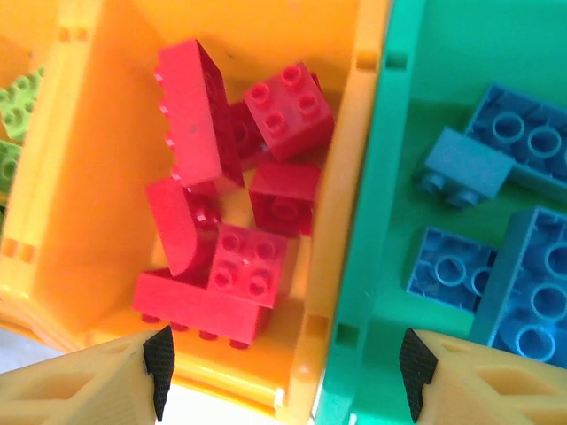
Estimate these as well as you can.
pre-approach gripper alignment for the lime green lego at (x=19, y=96): left 0.16 m, up 0.05 m
fingertip offset to the red lego at (x=288, y=106): right 0.00 m, up 0.05 m, forward 0.09 m
L/R of the blue brick at (x=452, y=269) w.r.t. gripper: right
the orange-yellow bin at (x=80, y=239) left-right relation to gripper: left
